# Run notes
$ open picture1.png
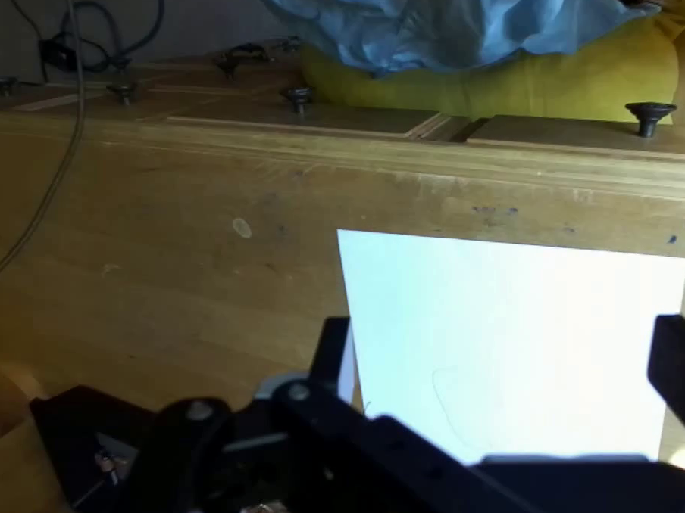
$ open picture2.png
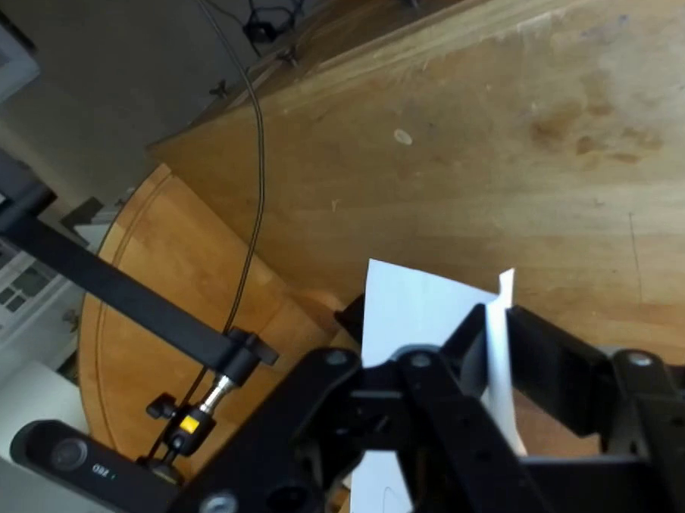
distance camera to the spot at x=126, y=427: 737 mm
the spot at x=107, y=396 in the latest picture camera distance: 727 mm
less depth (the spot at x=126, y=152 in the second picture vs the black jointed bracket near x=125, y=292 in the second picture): the black jointed bracket near x=125, y=292 in the second picture
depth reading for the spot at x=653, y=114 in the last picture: 316 mm
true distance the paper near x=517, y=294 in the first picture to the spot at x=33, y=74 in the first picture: 1669 mm
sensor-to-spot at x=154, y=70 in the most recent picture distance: 2162 mm
